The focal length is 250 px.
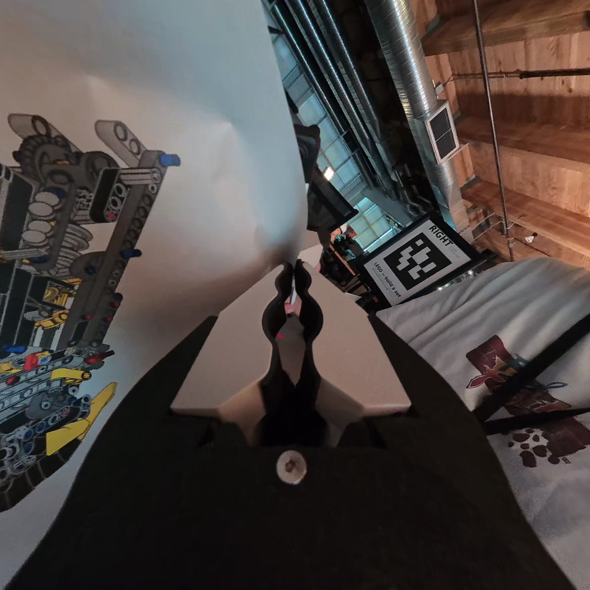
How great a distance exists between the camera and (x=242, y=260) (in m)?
0.131

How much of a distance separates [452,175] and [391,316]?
447.0 centimetres

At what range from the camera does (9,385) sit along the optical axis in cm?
11.0

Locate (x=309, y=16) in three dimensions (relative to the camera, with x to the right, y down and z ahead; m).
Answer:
(0.266, -5.090, 4.518)

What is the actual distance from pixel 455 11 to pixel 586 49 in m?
1.558

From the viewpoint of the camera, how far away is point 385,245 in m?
0.895

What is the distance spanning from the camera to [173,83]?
8.1 centimetres

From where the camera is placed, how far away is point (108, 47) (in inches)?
2.79

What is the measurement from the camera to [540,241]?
4097mm

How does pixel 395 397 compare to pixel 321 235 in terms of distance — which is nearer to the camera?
pixel 395 397

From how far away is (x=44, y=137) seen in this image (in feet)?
0.253

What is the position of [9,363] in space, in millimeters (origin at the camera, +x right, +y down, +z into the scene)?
(-125, 30, 108)

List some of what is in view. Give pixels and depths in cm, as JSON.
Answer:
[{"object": "framed black-and-white marker sign", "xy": [415, 258], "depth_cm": 82.1}]

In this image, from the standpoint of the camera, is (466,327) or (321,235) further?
(466,327)

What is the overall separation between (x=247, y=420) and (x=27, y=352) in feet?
0.376

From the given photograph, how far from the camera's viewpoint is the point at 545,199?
11.978 feet

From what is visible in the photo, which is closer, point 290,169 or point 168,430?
point 168,430

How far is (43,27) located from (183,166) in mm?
43
